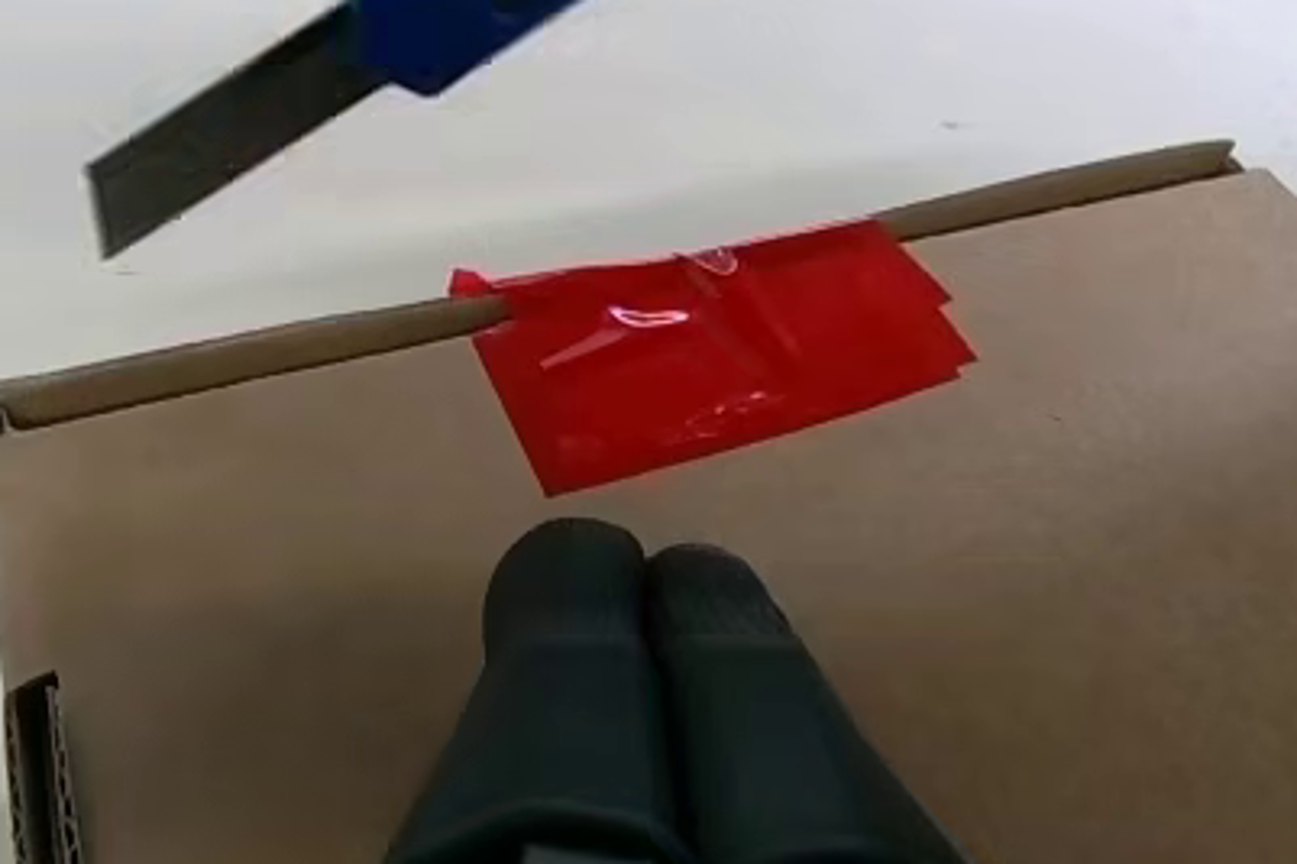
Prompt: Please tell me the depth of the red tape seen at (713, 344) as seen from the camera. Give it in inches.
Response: 5.5 in

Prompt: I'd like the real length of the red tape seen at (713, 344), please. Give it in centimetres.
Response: 5.2 cm

